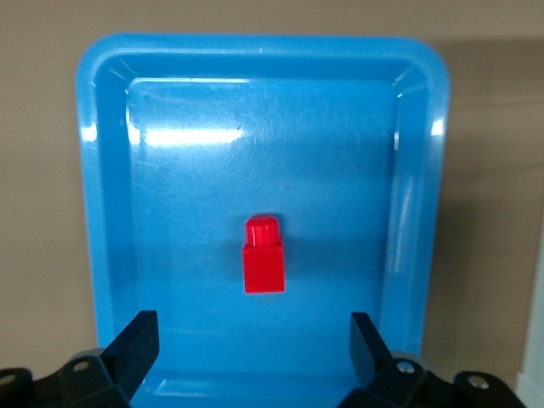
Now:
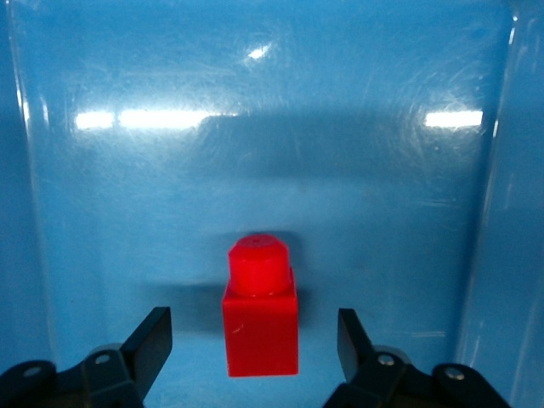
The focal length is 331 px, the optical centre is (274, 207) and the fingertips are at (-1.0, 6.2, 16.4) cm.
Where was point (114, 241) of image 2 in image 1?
[177, 221]
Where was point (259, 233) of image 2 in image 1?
[262, 214]
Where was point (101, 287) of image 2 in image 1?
[168, 249]
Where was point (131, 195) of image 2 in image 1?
[188, 193]
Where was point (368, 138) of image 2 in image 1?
[324, 158]
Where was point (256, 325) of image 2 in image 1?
[261, 263]
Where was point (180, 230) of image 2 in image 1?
[216, 213]
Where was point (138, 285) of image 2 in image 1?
[191, 247]
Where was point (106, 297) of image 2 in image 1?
[171, 254]
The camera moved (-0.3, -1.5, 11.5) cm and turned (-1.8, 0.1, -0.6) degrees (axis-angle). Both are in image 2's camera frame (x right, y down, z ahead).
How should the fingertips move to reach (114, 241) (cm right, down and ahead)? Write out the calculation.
In image 1: (177, 221)
Lens distortion: small
With the camera's turn undone = (177, 221) rotated by (1.8, -0.1, 0.6) degrees = (176, 210)
Shift in x = 176 - 114 = 62 px
Pixels from centre = 176 - 274 = -98 px
Depth = (focal length × move right - pixels from centre × move ahead) / shift = (331 × (-0.3) - (-98) × 11.5) / 62 = (-99.3 - (-1127)) / 62 = 1027.7 / 62 = 16.6 cm
Right of the camera = (x - centre x) × depth / focal length = (114 - 274) × 16.6 / 331 = -8.0 cm
Down from the camera = (y - centre y) × depth / focal length = (241 - 207) × 16.6 / 331 = 1.7 cm
From the fingertips = (right, down, depth) - fingertips = (-8.0, 1.7, 16.6) - (-1.0, 6.2, 16.4) = (-7.0, -4.5, 0.2) cm
Between the fingers? no
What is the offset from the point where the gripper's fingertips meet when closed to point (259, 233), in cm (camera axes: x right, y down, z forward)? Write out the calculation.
In image 1: (262, 214)
Lens distortion: small
With the camera's turn undone = (262, 214) rotated by (1.8, -0.1, 0.6) degrees = (261, 203)
Shift in y = 203 - 233 = -30 px
Pixels from centre = 203 - 207 = -4 px
Depth = (focal length × move down - pixels from centre × move ahead) / shift = (331 × (-1.5) - (-4) × 11.5) / (-30) = (-496.5 - (-46)) / (-30) = -450.5 / (-30) = 15.0 cm
Right of the camera = (x - centre x) × depth / focal length = (259 - 274) × 15.0 / 331 = -0.7 cm
Down from the camera = (y - centre y) × depth / focal length = (233 - 207) × 15.0 / 331 = 1.2 cm
From the fingertips = (right, down, depth) - fingertips = (-0.7, 1.2, 15.0) - (-1.0, 6.2, 16.4) = (0.3, -5.0, -1.4) cm
Between the fingers? no
